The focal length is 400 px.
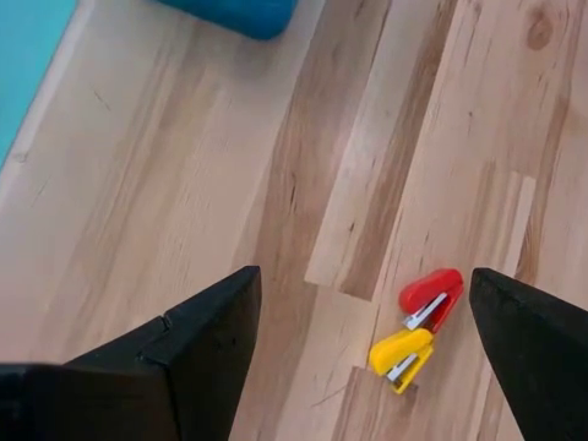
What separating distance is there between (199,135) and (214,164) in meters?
0.02

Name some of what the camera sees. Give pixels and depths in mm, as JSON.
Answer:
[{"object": "yellow mini stapler", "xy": [402, 358], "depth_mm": 225}, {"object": "red mini stapler", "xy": [433, 298], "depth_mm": 232}]

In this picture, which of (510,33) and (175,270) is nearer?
(175,270)

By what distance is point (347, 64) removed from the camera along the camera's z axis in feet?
0.87

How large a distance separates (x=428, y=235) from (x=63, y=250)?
22.1cm

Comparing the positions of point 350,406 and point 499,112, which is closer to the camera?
point 350,406

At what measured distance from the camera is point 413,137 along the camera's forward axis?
26.0cm

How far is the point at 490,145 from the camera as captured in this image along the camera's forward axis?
0.857 feet

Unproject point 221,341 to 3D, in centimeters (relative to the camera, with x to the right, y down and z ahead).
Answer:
(-1.4, 2.4, 7.9)

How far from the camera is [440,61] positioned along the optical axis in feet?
0.88

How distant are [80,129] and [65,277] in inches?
3.51

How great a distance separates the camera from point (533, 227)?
25.5cm

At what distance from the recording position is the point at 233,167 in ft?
0.83

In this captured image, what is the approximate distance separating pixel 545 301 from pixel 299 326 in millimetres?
176

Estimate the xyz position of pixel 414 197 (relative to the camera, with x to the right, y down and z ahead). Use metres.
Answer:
(0.079, -0.015, 0.254)

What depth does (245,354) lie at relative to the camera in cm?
9.5

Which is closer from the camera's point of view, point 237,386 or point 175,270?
point 237,386

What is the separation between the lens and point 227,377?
8.4 cm
